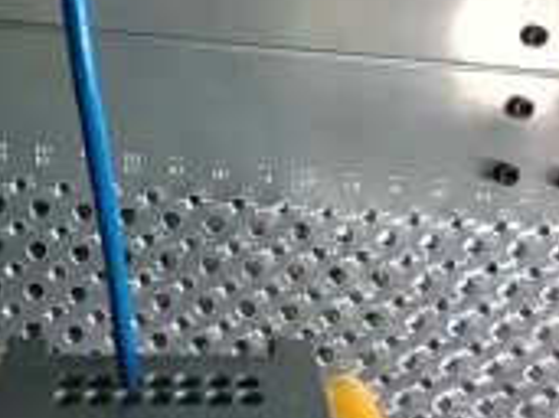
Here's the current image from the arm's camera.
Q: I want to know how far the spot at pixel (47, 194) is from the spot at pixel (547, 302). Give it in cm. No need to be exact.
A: Approx. 24 cm.
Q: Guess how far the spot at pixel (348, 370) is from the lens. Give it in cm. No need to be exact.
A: Approx. 48 cm.
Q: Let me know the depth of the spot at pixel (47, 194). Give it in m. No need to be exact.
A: Approx. 0.44 m.
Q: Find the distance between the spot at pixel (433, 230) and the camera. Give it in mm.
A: Approx. 465 mm.
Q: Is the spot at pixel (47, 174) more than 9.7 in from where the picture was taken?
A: Yes.
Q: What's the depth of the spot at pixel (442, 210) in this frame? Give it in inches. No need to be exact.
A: Approx. 18 in.
